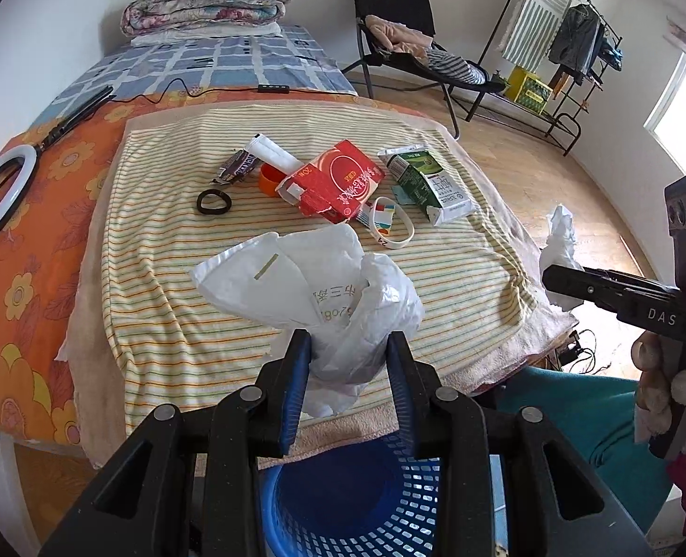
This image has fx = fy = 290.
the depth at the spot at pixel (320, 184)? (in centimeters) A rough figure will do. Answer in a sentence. Seen from the camera, the spot at pixel (320, 184) lies at a depth of 29 centimeters.
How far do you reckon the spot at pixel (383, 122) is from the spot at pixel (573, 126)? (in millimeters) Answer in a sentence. The segment joining the spot at pixel (383, 122) and the spot at pixel (573, 126) has a length of 2766 millimeters.
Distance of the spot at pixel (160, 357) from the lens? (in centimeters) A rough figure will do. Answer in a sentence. Along the camera's viewing axis, the spot at pixel (160, 357) is 20 centimeters out.
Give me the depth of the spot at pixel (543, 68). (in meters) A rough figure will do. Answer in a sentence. The spot at pixel (543, 68) sits 1.43 meters from the camera.
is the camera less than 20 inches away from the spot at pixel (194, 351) yes
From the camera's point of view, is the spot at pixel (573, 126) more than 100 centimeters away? yes
